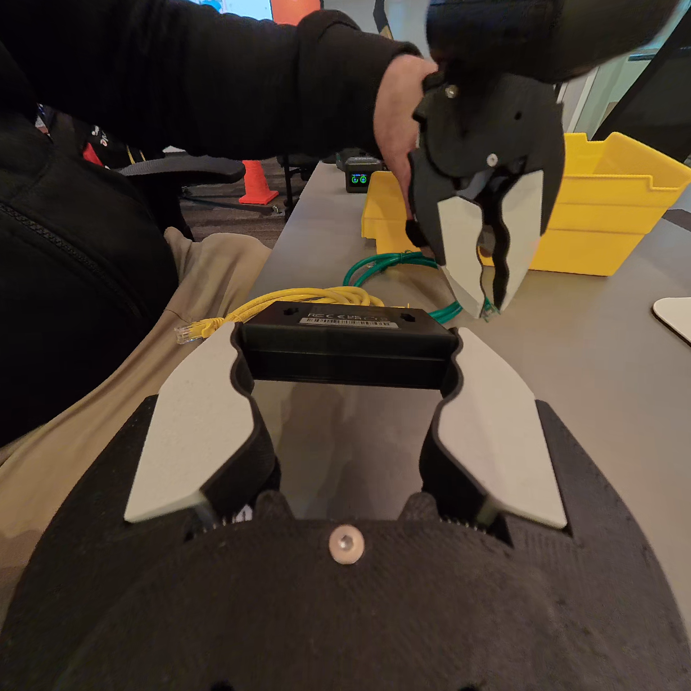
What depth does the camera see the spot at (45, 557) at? around 50 mm
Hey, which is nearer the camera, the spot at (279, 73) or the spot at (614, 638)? the spot at (614, 638)
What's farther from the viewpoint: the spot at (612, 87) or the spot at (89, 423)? the spot at (612, 87)
